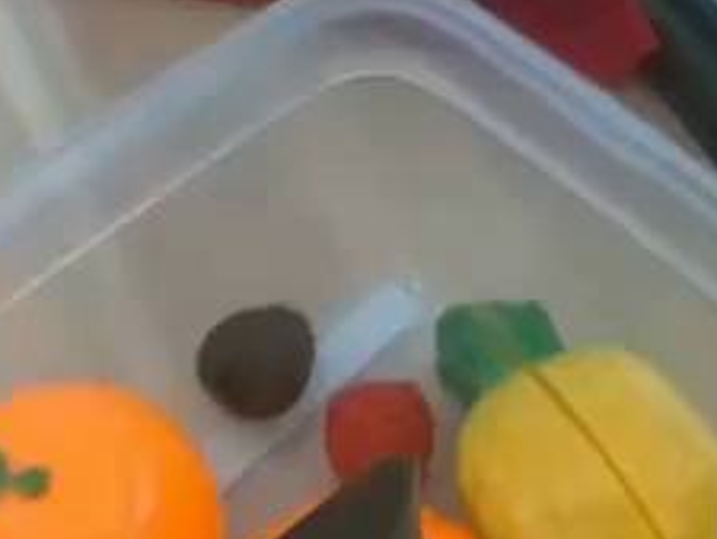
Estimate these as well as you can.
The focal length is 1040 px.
Q1. How far from the camera would you say the surface at (x=74, y=400) is?
Options: 0.182 m | 0.267 m | 0.390 m
A1. 0.182 m

Q2. Between the surface at (x=524, y=94) and the surface at (x=74, y=400), what's the distance?
Options: 0.051 m | 0.192 m | 0.373 m | 0.099 m
A2. 0.099 m

Q3. What depth would a depth sensor at the camera report for the surface at (x=444, y=483)?
Options: 0.213 m | 0.834 m | 0.422 m
A3. 0.213 m

Q4. At what distance from the camera does the surface at (x=164, y=428) appear?
Options: 0.105 m | 0.318 m | 0.552 m | 0.183 m
A4. 0.183 m

Q5. Range to the surface at (x=524, y=94)?
Options: 0.198 m | 0.770 m | 1.520 m | 0.390 m
A5. 0.198 m

Q6. Would you say the surface at (x=517, y=14) or the surface at (x=58, y=492) is farther from the camera?
Options: the surface at (x=58, y=492) | the surface at (x=517, y=14)
A6. the surface at (x=517, y=14)

Q7. Distance between the surface at (x=164, y=428) and the surface at (x=517, y=14) please
Options: 0.089 m | 0.161 m
A7. 0.161 m

Q8. how far away is the surface at (x=587, y=243) from the camera in this shot
Options: 0.151 m | 0.439 m | 0.257 m
A8. 0.257 m

